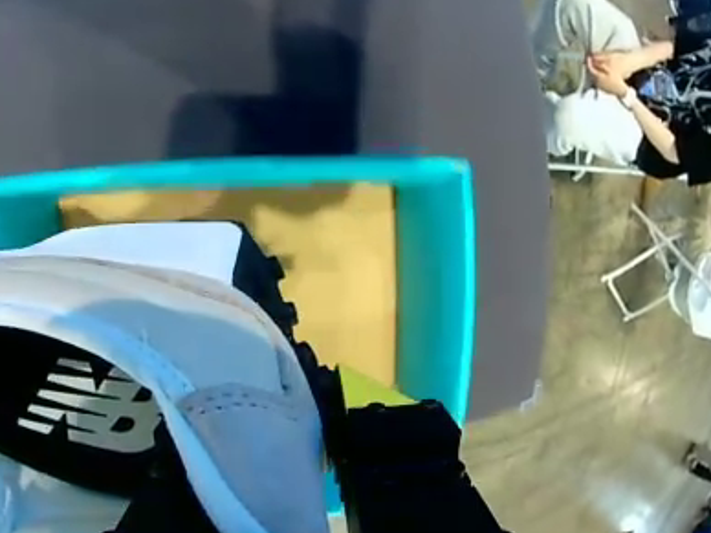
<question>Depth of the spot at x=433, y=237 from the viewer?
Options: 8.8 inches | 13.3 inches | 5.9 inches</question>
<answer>13.3 inches</answer>
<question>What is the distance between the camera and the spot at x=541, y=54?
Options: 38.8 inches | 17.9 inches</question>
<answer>38.8 inches</answer>
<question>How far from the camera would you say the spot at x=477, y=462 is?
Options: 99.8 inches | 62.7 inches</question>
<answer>62.7 inches</answer>
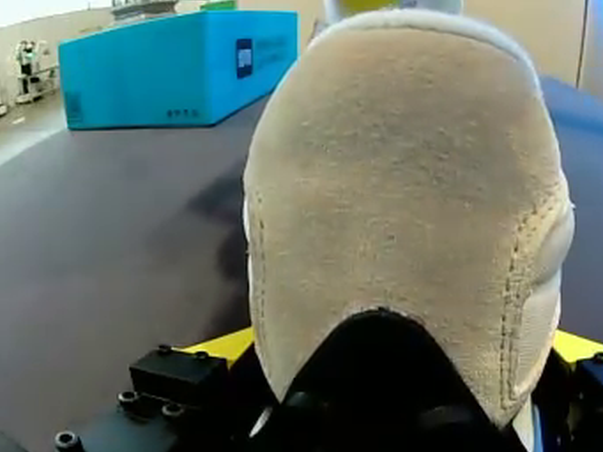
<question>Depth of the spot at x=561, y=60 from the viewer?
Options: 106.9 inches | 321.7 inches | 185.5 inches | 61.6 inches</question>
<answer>61.6 inches</answer>
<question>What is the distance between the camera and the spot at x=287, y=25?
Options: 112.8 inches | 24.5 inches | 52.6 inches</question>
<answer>24.5 inches</answer>
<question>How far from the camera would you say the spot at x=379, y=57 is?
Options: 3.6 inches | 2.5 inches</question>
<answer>2.5 inches</answer>
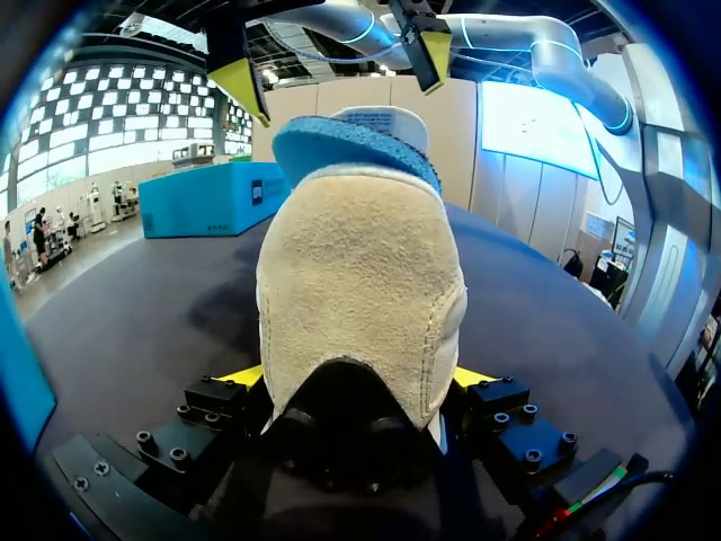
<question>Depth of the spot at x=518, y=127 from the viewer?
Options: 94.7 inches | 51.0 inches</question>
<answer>51.0 inches</answer>
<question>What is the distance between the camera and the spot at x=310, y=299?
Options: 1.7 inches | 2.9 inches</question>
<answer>2.9 inches</answer>
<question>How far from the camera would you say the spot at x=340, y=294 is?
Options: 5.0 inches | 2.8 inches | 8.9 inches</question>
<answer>2.8 inches</answer>
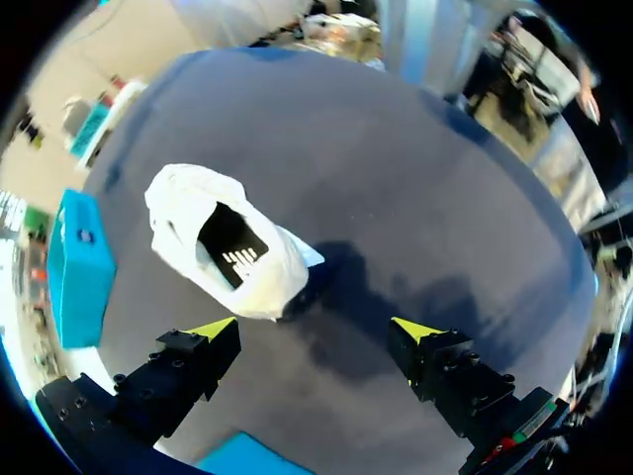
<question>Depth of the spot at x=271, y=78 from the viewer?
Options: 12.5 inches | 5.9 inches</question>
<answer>12.5 inches</answer>
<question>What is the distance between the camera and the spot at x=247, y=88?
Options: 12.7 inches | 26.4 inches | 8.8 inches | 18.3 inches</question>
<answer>12.7 inches</answer>
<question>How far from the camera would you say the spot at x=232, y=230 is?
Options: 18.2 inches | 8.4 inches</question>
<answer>8.4 inches</answer>
